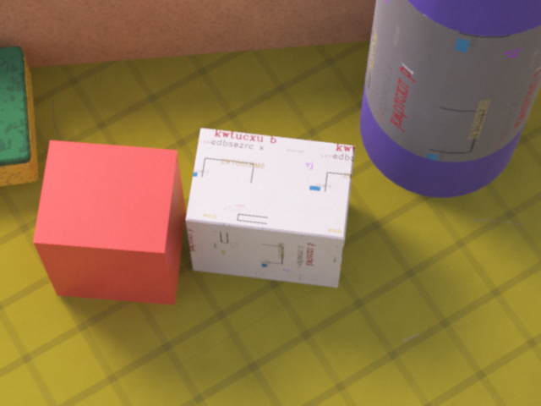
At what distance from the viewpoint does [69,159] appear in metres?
0.559

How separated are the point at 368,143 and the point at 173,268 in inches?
4.42

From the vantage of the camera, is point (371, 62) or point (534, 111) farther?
point (534, 111)

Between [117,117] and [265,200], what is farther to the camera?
[117,117]

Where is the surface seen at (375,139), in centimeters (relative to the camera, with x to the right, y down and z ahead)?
(4.8, -2.9, 61.1)

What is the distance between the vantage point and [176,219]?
0.580 meters

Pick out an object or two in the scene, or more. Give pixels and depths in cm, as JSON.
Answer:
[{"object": "box", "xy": [269, 207], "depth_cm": 55.6}]

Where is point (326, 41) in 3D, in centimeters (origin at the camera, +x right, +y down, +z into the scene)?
(2.8, -8.0, 65.4)

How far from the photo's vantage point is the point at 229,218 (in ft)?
1.818

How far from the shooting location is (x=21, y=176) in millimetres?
618

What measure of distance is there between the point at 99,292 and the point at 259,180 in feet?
0.310

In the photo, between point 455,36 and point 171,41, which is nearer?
point 455,36

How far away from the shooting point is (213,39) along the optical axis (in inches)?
25.31

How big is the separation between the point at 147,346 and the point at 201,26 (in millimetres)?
154

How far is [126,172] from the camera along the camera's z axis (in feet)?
1.827

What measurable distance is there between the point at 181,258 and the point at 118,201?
7.0 centimetres

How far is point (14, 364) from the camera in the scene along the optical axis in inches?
23.34

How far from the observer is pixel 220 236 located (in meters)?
0.566
